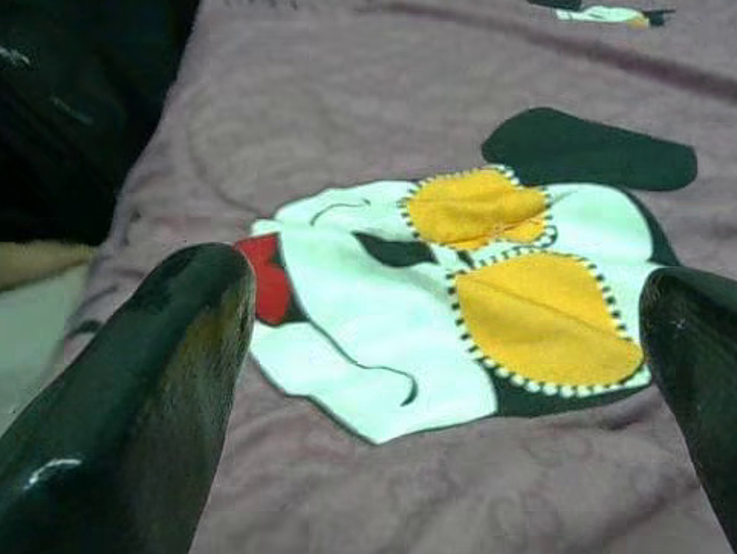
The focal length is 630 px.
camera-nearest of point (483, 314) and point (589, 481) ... point (589, 481)
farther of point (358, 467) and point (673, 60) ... point (673, 60)
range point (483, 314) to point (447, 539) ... 10 cm
